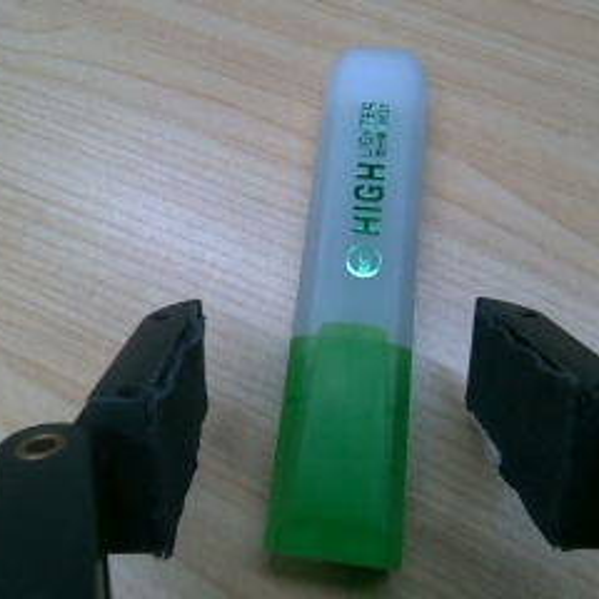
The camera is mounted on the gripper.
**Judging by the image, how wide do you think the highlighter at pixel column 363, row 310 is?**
approx. 24 mm

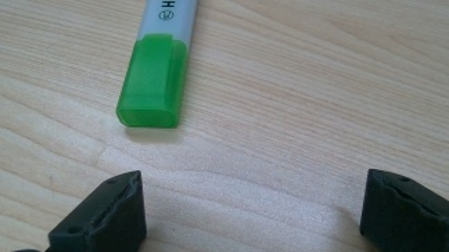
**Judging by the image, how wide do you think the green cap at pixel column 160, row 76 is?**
approx. 23 mm

